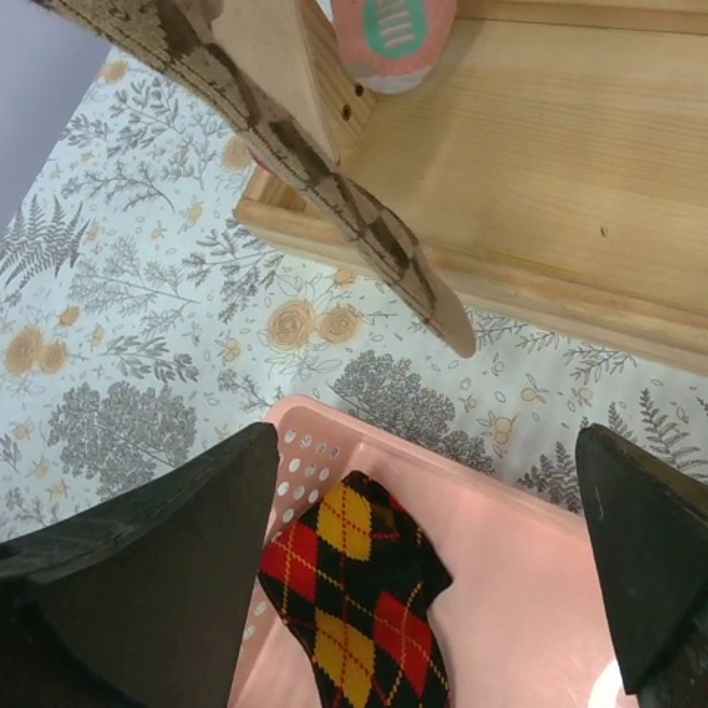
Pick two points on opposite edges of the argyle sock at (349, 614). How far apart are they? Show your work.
True size ~ 8.8 cm
Edge pixels: (298, 641), (443, 566)
Apparent size = sqrt((443 - 298)**2 + (641 - 566)**2) = 163 px
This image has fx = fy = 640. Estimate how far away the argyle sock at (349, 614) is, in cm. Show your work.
Depth = focal length * true size / apparent size = 640 * 8.8 / 163 = 34.6 cm
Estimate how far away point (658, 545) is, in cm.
9.7
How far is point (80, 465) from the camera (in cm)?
50.0
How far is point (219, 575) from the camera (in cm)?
11.1
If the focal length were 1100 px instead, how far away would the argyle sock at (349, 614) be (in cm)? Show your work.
Depth = focal length * true size / apparent size = 1100 * 8.8 / 163 = 59.4 cm
